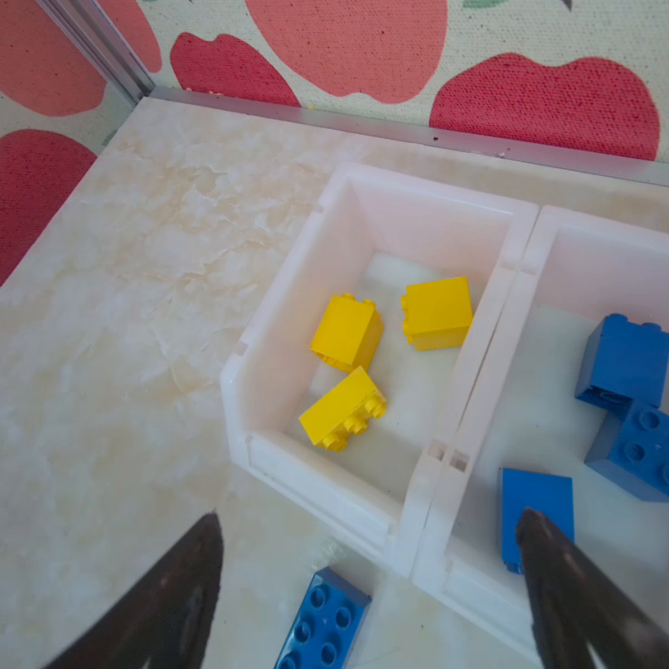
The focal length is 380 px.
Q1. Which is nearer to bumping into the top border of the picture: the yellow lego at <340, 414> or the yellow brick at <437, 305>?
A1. the yellow brick

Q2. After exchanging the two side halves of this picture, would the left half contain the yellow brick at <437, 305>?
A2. yes

